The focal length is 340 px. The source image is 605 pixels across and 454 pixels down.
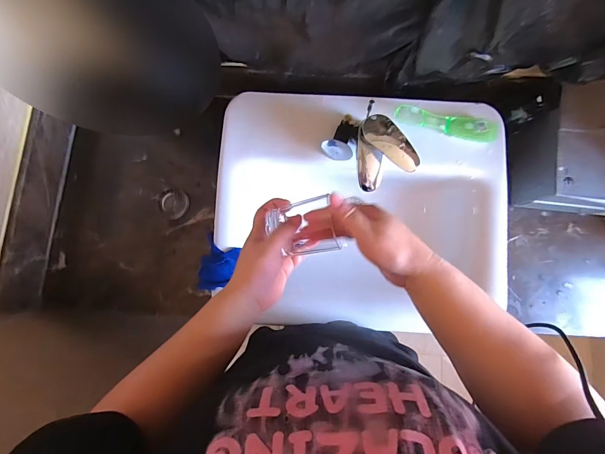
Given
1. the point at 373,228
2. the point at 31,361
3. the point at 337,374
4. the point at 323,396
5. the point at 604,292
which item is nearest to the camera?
the point at 323,396

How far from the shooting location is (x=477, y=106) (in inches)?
25.76

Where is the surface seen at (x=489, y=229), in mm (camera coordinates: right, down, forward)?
(362, 5, 659)

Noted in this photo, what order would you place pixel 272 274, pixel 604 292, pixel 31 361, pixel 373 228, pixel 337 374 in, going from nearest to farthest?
1. pixel 337 374
2. pixel 373 228
3. pixel 272 274
4. pixel 31 361
5. pixel 604 292

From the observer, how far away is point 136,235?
0.744 m

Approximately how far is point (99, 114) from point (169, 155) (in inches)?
6.87

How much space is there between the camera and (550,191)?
628 millimetres

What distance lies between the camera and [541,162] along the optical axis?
66.2cm

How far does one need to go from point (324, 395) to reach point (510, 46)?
0.510 metres

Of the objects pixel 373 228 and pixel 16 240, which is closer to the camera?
pixel 373 228

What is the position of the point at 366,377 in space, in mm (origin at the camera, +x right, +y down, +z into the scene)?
(50, 116, 263)

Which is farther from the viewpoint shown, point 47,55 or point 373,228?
point 47,55

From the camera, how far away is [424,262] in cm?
34.7

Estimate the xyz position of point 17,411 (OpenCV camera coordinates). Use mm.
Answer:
(-434, 281, 518)

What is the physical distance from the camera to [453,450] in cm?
20.2

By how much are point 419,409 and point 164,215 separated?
65.0 cm

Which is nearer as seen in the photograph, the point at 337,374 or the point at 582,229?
the point at 337,374

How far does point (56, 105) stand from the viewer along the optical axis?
687mm

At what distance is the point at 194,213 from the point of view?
2.435 feet

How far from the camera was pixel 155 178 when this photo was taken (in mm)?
749

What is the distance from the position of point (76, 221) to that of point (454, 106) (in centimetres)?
83.8

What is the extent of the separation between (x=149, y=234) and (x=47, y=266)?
0.217 metres

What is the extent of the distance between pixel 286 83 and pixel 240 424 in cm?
62.4
